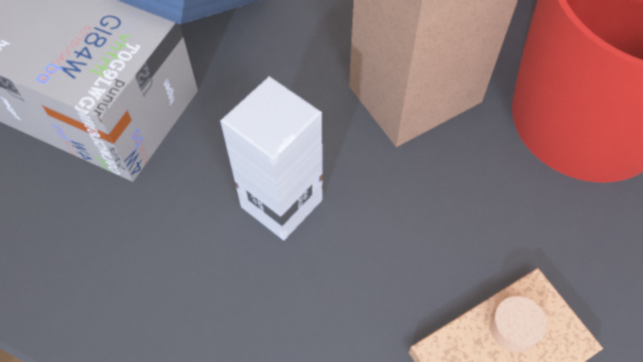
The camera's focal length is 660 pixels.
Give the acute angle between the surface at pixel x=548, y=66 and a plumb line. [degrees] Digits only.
3
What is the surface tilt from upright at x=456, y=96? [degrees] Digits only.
0
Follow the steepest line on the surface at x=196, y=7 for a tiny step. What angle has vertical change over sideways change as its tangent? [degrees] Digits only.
90
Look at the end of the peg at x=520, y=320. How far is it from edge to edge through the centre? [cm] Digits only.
2.0
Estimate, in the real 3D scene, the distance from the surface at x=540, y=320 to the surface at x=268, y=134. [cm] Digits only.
13.1
